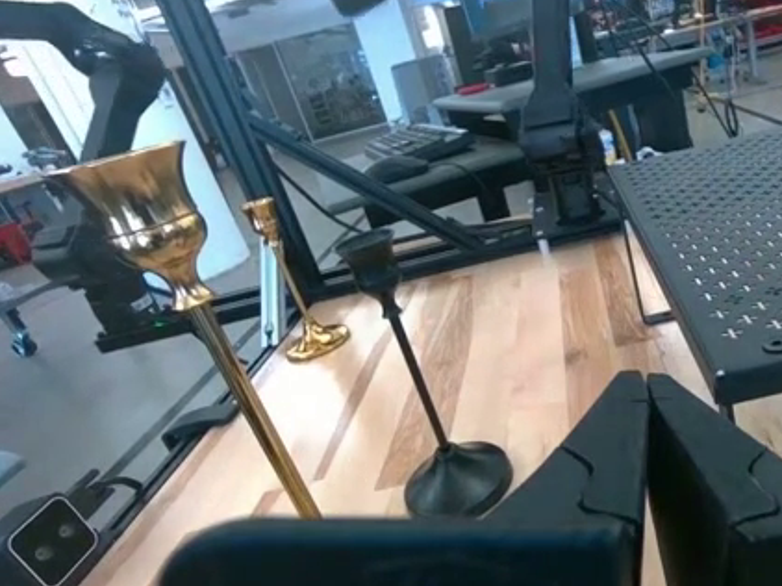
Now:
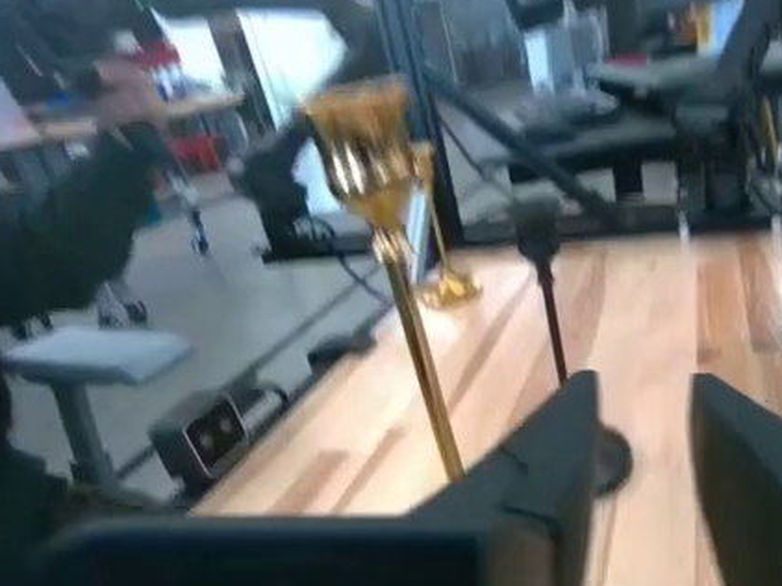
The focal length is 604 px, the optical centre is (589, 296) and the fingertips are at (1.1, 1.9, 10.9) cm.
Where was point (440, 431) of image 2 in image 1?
[294, 488]
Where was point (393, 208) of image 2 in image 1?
[189, 260]
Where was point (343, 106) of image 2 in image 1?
[108, 164]
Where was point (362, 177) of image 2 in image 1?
[147, 234]
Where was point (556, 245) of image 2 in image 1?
[404, 276]
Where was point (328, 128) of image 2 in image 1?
[97, 190]
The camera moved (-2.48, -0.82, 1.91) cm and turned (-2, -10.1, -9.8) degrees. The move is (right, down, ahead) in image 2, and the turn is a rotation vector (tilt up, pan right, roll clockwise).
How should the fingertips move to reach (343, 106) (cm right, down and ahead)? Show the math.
In image 1: (108, 164)
Lens distortion: small
Without the rotation = (108, 164) rotated by (2, 10.1, 9.8) degrees = (285, 94)
Parallax in x = 285 - 343 = -58 px
Pixels from centre = 285 - 589 = -304 px
Depth = (focal length * move right - pixels from centre * move ahead) / parallax = (604 * (-2.48) - (-304) * 1.91) / (-58) = (-1497.92 - (-580.64)) / (-58) = -917.28 / (-58) = 15.8 cm
Right of the camera = (x - centre x) * depth / focal length = (343 - 589) * 15.8 / 604 = -6.4 cm
Down from the camera = (y - centre y) * depth / focal length = (106 - 296) * 15.8 / 604 = -5.0 cm
From the fingertips = (right, down, depth) - fingertips = (-6.4, -5.0, 15.8) - (1.1, 1.9, 10.9) = (-7.5, -6.9, 4.9) cm
Would closing now pinch that exact spot? no
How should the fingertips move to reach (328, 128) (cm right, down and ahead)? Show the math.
In image 1: (97, 190)
Lens distortion: too large to triangulate
Estimated depth ≈ 15.1 cm
Right of the camera = (x - centre x) * depth / focal length = (328 - 589) * 15.1 / 604 = -6.5 cm
Down from the camera = (y - centre y) * depth / focal length = (128 - 296) * 15.1 / 604 = -4.2 cm
From the fingertips = (right, down, depth) - fingertips = (-6.5, -4.2, 15.1) - (1.1, 1.9, 10.9) = (-7.6, -6.1, 4.2) cm
Would closing now pinch that exact spot? no
